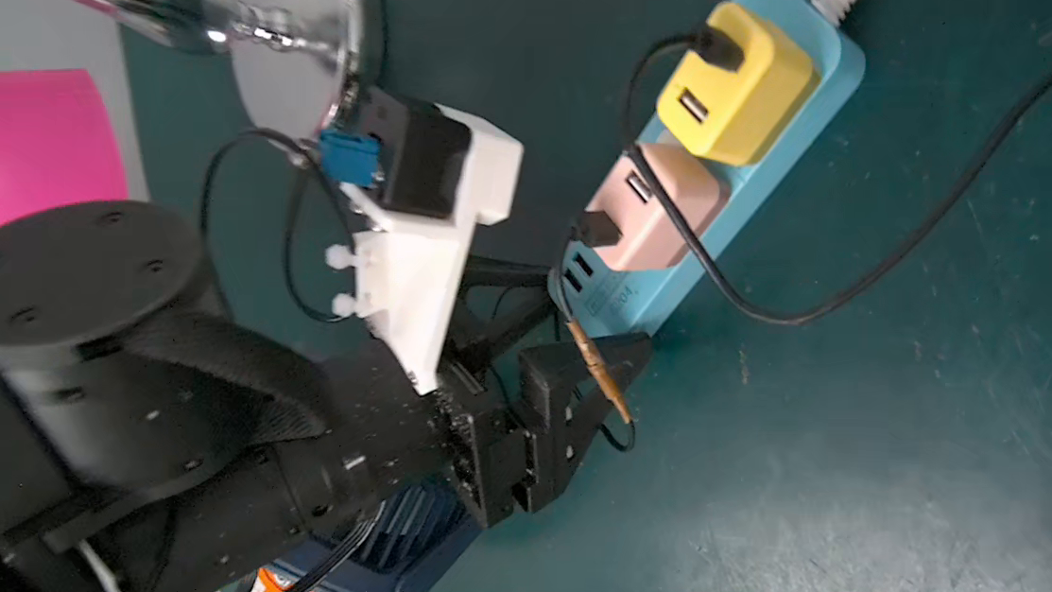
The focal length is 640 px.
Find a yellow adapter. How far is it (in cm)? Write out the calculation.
Location: (728, 113)
Edges: (684, 57), (787, 123)
Apparent size = sqrt((787 - 684)**2 + (123 - 57)**2) = 122 px
Real size ~ 4.3 cm
Depth = focal length * real size / apparent size = 640 * 4.3 / 122 = 22.6 cm
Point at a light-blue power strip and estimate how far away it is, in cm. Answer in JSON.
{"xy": [620, 303], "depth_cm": 28.4}
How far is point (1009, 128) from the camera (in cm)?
21.9
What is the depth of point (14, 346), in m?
0.143
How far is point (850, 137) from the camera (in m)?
0.248
